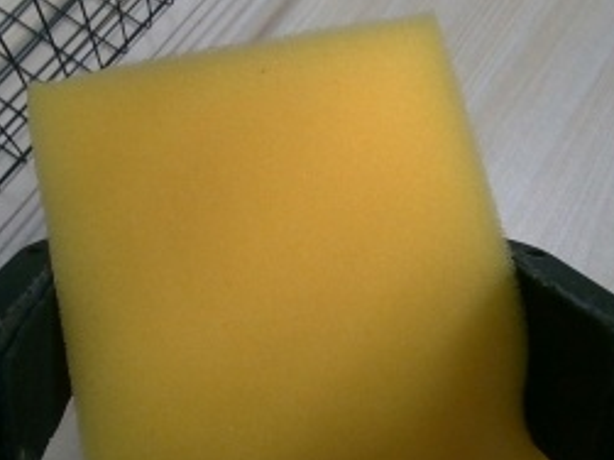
Estimate the camera's range to the sponge at column 287, row 292.
about 7.7 cm

the spot at column 101, row 241 further from lens than the spot at column 539, row 226
(yes/no)
no

Please tell me the depth of the spot at column 451, row 148 as seen from the camera.
about 8.7 cm

Looking at this photo, what's the depth of the spot at column 338, row 390?
about 7.7 cm

